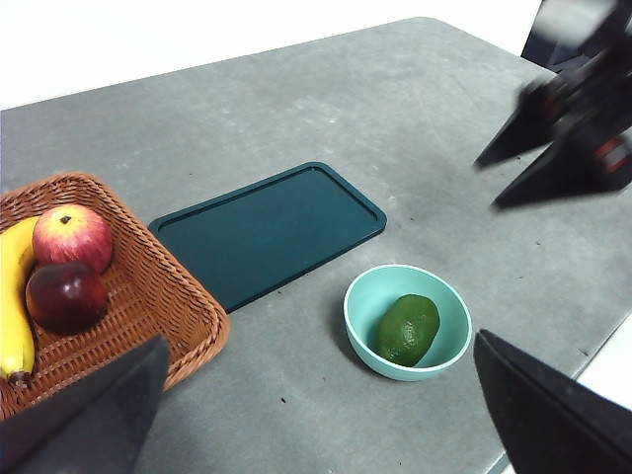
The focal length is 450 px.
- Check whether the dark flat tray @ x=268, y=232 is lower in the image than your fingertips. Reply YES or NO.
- NO.
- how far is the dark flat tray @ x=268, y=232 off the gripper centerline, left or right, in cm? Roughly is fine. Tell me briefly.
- Probably 7 cm to the left.
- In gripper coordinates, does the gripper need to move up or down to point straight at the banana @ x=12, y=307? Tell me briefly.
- Go down.
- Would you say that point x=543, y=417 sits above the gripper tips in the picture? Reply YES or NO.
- NO.
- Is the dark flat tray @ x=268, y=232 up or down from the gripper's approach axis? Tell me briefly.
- Move the gripper down.
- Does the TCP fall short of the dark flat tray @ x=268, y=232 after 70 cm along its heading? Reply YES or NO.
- NO
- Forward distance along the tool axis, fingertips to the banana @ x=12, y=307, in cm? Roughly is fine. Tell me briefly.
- The banana @ x=12, y=307 is 24 cm ahead.
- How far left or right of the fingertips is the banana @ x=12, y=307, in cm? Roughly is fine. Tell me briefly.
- Best guess: 27 cm to the left.
